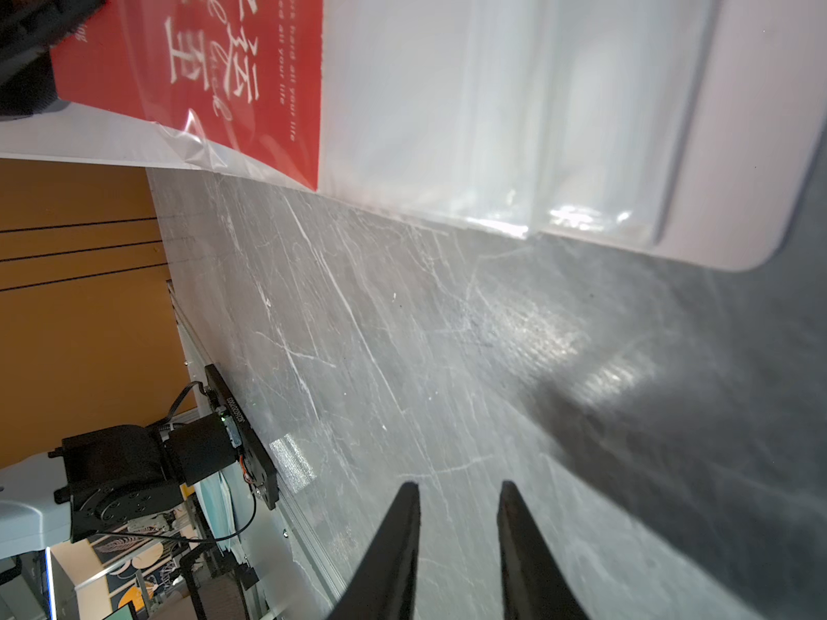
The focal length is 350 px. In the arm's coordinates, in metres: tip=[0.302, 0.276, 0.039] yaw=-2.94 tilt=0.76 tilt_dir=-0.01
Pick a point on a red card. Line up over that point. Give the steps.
Red card: at (211, 67)
Where the gripper would land: (516, 447)
Offset right in the picture ~ -0.138 m
Offset up in the picture ~ 0.119 m
Picture right, in the arm's axes = (cos(yaw), sin(yaw)) = (cos(-2.94), sin(-2.94)) = (-0.980, -0.200)
Picture up, in the arm's axes = (-sin(yaw), cos(yaw)) = (0.200, -0.980)
Move = offset right * picture right + offset up * picture up = -0.138 * (-0.980, -0.200) + 0.119 * (0.200, -0.980) = (0.159, -0.089) m
Goal = tip + move = (0.302, 0.276) + (0.159, -0.089) = (0.461, 0.187) m
Distance to move = sqrt(0.159**2 + (-0.089)**2) = 0.182 m
Lined up before the move (within 0.02 m)? 0.182 >= 0.02, so no
